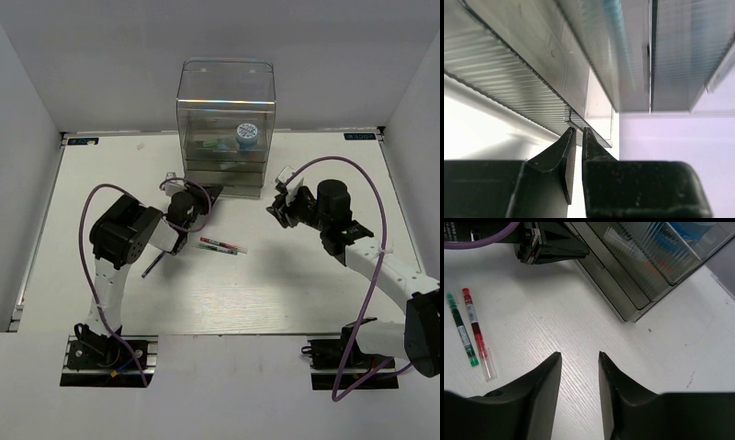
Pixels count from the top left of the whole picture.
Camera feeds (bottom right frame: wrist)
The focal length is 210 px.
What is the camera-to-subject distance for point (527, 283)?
336mm

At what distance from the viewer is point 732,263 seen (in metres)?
0.431

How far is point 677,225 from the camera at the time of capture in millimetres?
241

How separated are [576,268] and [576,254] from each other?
0.199ft

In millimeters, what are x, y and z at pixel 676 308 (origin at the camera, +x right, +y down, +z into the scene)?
(166, -43, 393)

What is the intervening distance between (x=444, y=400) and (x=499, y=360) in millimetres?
271

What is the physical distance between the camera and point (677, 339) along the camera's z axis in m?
0.369

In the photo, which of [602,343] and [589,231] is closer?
[602,343]

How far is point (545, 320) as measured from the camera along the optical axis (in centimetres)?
32.2

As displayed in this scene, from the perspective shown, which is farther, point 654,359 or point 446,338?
point 654,359

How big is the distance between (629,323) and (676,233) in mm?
162

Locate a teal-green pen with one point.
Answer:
(462,328)

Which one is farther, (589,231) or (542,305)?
(589,231)

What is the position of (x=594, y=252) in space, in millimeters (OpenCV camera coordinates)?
(9, -142, 375)

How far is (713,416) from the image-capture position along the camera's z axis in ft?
0.104

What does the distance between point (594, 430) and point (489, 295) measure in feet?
0.833

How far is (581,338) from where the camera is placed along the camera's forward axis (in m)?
0.326

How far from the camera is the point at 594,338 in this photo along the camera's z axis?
33.2cm
